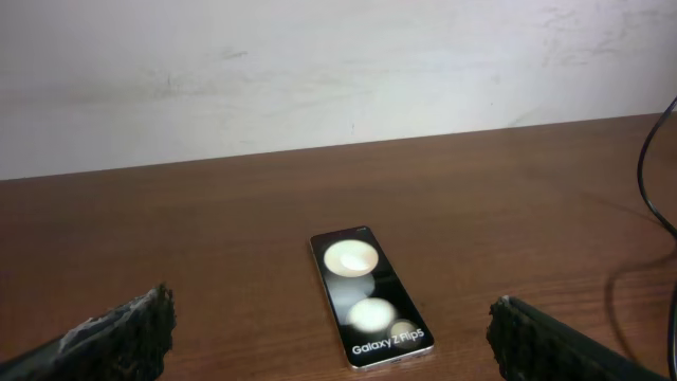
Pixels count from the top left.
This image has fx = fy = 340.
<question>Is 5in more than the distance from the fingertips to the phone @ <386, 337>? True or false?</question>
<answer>False</answer>
